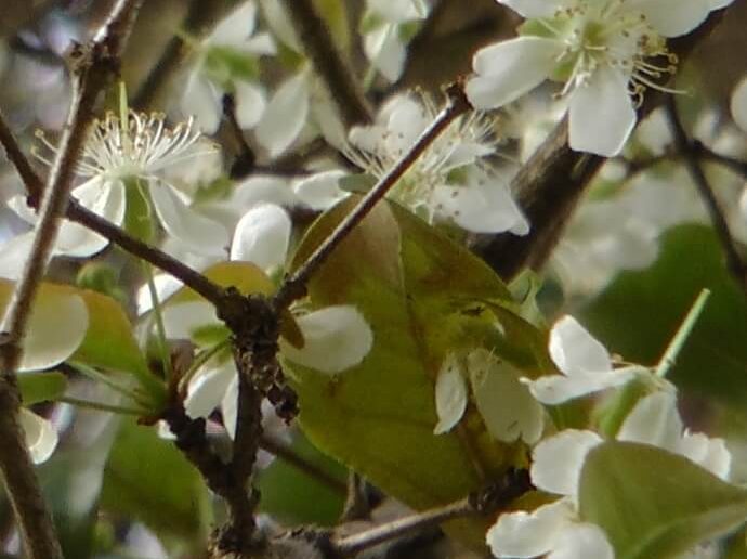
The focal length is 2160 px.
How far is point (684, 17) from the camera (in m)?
0.23
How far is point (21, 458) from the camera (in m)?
0.20
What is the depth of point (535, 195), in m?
0.28
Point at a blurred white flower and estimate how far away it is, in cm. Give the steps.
Position in the image: (143, 167)
Edges: (9, 202), (214, 150)
Apparent size = sqrt((214 - 9)^2 + (202 - 150)^2) = 211 px
Physical size ≈ 2.4 cm
Depth = focal length * physical size / apparent size = 2160 * 2.4 / 211 = 24.6 cm
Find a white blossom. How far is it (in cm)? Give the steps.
Position in the image: (566, 477)
Edges: (490, 548), (681, 423)
Apparent size = sqrt((681 - 490)^2 + (548 - 423)^2) = 228 px
Physical size ≈ 2.3 cm
Depth = focal length * physical size / apparent size = 2160 * 2.3 / 228 = 21.8 cm
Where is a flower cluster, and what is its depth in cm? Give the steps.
Position in the image: (438, 167)
Edges: (374, 124), (527, 225)
Apparent size = sqrt((527 - 374)^2 + (225 - 124)^2) = 183 px
Physical size ≈ 2.2 cm
Depth = focal length * physical size / apparent size = 2160 * 2.2 / 183 = 26.0 cm
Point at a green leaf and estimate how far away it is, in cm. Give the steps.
Position in the image: (401, 355)
Edges: (384, 203), (420, 505)
Apparent size = sqrt((420 - 384)^2 + (505 - 203)^2) = 304 px
Physical size ≈ 3.3 cm
Depth = focal length * physical size / apparent size = 2160 * 3.3 / 304 = 23.4 cm
